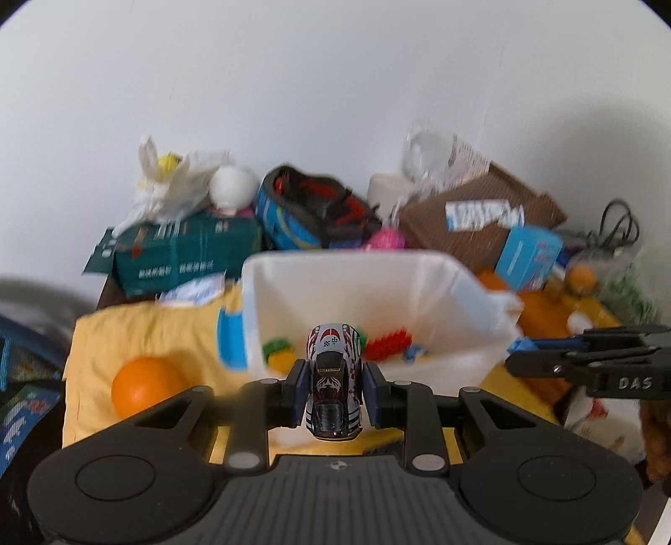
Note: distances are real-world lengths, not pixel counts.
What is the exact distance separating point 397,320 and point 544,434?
393 mm

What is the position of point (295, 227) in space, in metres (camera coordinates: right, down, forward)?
(-0.069, -0.122, 0.535)

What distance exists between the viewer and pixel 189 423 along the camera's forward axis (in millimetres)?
72

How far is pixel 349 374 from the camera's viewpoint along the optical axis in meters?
0.138

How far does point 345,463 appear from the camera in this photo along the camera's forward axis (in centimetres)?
6.1

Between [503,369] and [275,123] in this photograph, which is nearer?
[503,369]

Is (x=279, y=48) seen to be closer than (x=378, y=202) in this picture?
Yes

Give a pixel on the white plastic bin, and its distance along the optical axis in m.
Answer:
[470,281], 0.373 m

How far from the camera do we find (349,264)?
38.0 centimetres

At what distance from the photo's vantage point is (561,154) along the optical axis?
0.546 metres

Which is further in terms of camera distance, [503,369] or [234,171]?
[234,171]

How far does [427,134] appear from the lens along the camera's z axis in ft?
2.223

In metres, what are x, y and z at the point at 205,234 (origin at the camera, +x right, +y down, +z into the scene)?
(-0.217, -0.105, 0.486)

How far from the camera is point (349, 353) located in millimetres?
146

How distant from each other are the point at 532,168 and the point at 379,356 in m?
0.645

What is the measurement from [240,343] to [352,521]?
255 millimetres

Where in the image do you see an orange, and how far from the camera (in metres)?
[143, 388], 0.263 metres

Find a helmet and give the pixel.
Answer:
(319, 210)

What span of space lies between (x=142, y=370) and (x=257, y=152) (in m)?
0.503

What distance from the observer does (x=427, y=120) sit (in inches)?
26.46
